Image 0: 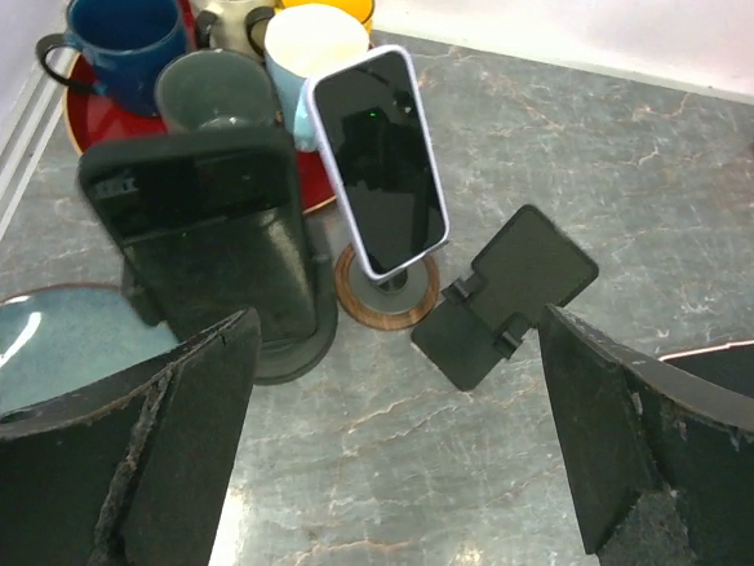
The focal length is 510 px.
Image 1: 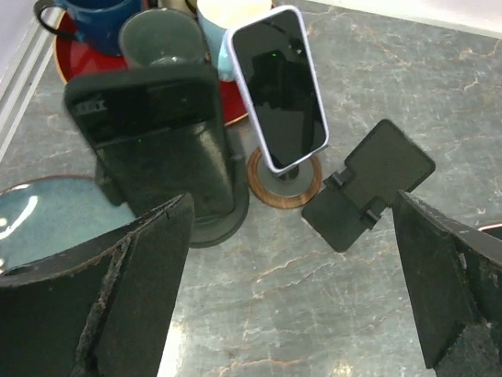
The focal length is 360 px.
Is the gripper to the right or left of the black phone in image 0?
right
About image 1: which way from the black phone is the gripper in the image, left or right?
right
